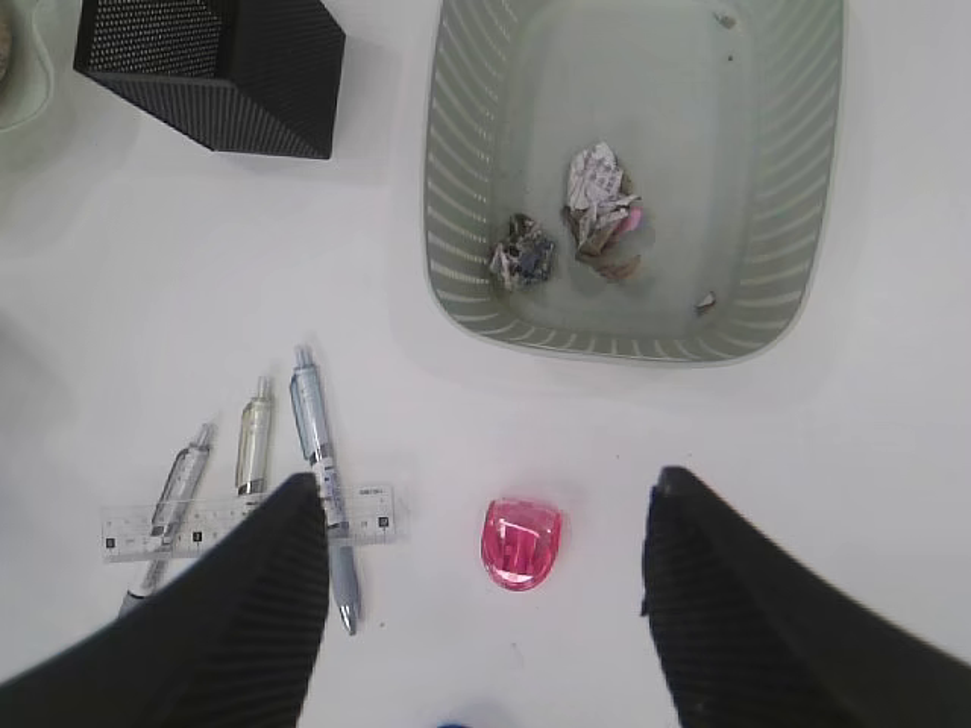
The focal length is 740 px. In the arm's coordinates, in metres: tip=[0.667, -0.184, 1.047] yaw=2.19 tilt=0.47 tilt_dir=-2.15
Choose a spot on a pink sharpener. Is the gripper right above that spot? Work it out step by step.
Pink sharpener: at (521, 534)
Where the gripper would land: (567, 391)
Offset right in the image: about -0.022 m
Offset up in the image: about -0.068 m
Image right, in the arm's axes = (cos(yaw), sin(yaw)) = (cos(2.19), sin(2.19)) = (-0.580, 0.814)
Image up, in the arm's axes = (-sin(yaw), cos(yaw)) = (-0.814, -0.580)
Move = offset right * image right + offset up * image up = -0.022 * (-0.580, 0.814) + (-0.068) * (-0.814, -0.580) = (0.068, 0.022) m
Target = tip + move = (0.667, -0.184) + (0.068, 0.022) = (0.735, -0.162) m
Length of the move = sqrt(0.068^2 + 0.022^2) = 0.071 m
Lined up (within 0.02 m)? 0.071 >= 0.02, so no
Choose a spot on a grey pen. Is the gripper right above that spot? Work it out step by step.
Grey pen: at (305, 385)
Where the gripper would land: (567, 391)
Offset right in the image: about -0.137 m
Offset up in the image: about 0.003 m
Image right, in the arm's axes = (cos(yaw), sin(yaw)) = (cos(2.19), sin(2.19)) = (-0.580, 0.814)
Image up, in the arm's axes = (-sin(yaw), cos(yaw)) = (-0.814, -0.580)
Move = offset right * image right + offset up * image up = -0.137 * (-0.580, 0.814) + 0.003 * (-0.814, -0.580) = (0.077, -0.113) m
Target = tip + move = (0.667, -0.184) + (0.077, -0.113) = (0.744, -0.297) m
Length of the move = sqrt(0.077^2 + (-0.113)^2) = 0.137 m
Lined up (within 0.02 m)? 0.137 >= 0.02, so no
